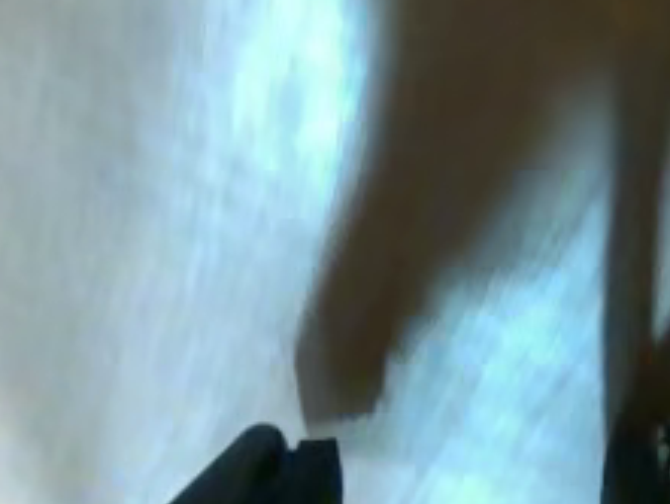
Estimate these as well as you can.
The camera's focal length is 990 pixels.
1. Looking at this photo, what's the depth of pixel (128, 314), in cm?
10.3 cm.
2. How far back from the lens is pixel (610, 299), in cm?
8.4 cm.
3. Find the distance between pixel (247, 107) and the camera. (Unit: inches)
3.3 in.
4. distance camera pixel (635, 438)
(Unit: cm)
9.3 cm.
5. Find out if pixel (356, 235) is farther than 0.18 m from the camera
Nope.
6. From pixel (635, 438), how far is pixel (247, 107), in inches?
1.9 in.
